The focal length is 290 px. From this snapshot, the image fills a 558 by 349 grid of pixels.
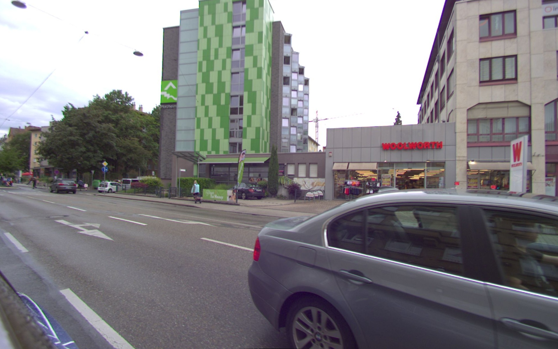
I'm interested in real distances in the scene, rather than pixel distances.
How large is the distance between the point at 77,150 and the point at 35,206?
3670 cm

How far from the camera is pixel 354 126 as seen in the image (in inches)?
896

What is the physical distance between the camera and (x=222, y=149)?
33.0m

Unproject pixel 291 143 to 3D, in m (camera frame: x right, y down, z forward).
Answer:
(2.43, -4.29, 42.13)

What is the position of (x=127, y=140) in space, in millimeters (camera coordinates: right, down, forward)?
(-30882, -6698, 60962)

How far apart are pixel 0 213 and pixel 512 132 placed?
2859cm

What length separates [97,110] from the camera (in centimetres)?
6043

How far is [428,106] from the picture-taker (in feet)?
116

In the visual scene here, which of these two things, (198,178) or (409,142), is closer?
(409,142)

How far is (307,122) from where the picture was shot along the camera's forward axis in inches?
2069

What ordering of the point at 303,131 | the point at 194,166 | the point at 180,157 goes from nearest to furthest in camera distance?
the point at 180,157
the point at 194,166
the point at 303,131

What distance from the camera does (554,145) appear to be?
1808 cm

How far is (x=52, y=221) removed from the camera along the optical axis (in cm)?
1006

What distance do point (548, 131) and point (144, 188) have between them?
3321cm

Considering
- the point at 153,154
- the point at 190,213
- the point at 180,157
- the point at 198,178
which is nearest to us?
the point at 190,213

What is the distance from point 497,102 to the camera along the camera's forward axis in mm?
19483

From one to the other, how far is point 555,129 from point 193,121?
31.9m

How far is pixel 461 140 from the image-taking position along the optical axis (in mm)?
19991

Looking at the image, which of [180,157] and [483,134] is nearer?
[483,134]

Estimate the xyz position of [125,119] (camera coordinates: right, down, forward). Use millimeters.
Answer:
(-30367, -10566, 58914)

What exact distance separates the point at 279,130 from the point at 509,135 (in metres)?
22.9

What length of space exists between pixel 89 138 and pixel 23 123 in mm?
11977

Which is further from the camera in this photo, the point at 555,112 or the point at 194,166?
the point at 194,166
